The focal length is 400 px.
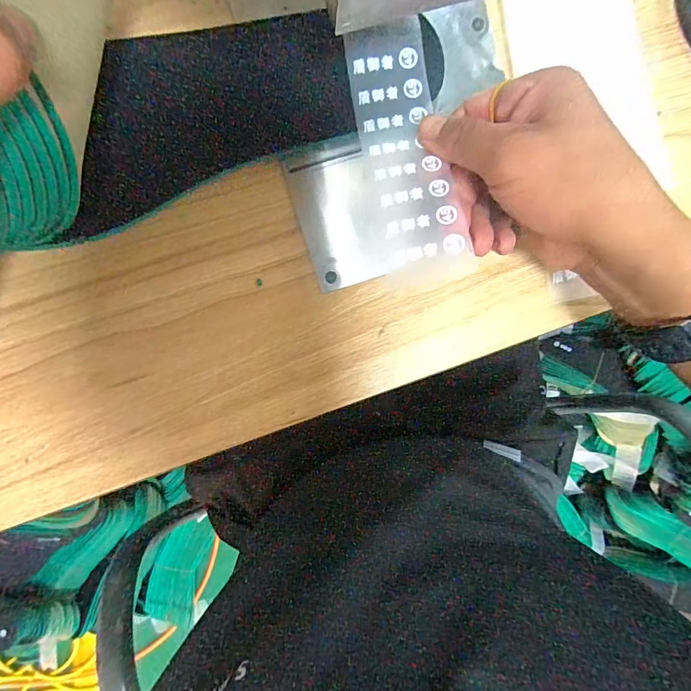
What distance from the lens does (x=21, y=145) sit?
0.494ft

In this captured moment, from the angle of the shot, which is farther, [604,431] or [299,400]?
[604,431]

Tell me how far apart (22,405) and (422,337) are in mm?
231

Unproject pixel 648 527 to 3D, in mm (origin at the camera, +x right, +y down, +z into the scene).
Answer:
(679, 407, 894)

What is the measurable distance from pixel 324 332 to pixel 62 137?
0.149m

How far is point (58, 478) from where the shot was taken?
0.752 ft

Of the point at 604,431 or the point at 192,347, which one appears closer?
the point at 192,347

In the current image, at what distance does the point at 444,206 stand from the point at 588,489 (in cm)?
102.4

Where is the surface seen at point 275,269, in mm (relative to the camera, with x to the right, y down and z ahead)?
(-41, -45, 236)

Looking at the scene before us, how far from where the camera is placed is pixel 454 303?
24.6 cm

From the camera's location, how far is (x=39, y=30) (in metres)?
0.144

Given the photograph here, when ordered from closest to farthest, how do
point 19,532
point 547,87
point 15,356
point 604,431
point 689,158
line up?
1. point 547,87
2. point 15,356
3. point 689,158
4. point 19,532
5. point 604,431

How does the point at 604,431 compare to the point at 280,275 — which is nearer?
the point at 280,275

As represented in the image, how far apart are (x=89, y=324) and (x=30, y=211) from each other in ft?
0.235

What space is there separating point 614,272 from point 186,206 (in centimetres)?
22.5

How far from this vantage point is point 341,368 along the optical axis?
242 millimetres

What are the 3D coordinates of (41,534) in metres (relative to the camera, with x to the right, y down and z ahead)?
(-0.557, 0.346, 0.740)

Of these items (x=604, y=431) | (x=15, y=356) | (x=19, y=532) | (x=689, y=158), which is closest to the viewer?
(x=15, y=356)

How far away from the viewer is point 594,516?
966 millimetres

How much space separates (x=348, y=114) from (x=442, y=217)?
8.3cm

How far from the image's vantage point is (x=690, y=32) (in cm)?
24.5

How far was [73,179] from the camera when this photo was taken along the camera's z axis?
17.8 cm

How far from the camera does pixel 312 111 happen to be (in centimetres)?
22.6
